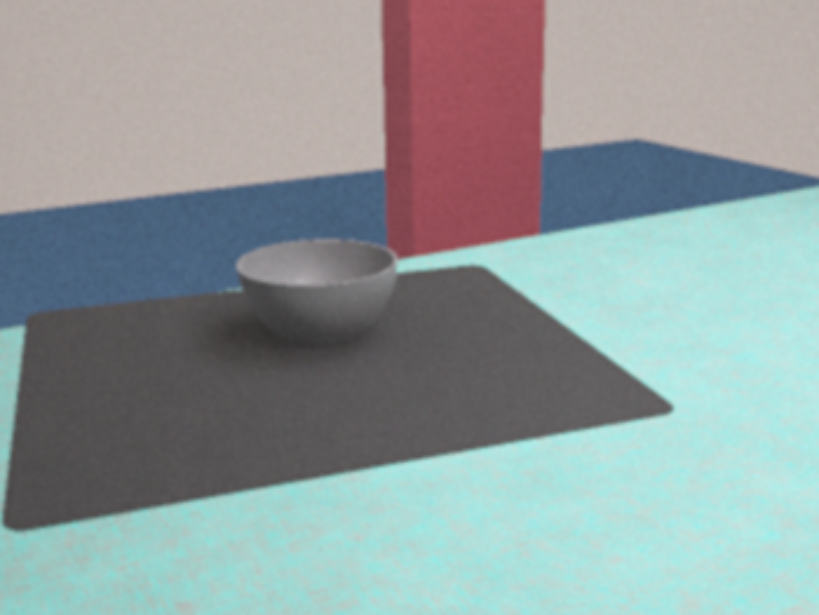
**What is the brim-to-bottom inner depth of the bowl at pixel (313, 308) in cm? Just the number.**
6.0

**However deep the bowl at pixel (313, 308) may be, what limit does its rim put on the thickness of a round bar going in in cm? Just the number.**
12.4

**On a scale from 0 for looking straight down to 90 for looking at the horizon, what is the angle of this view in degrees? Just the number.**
71

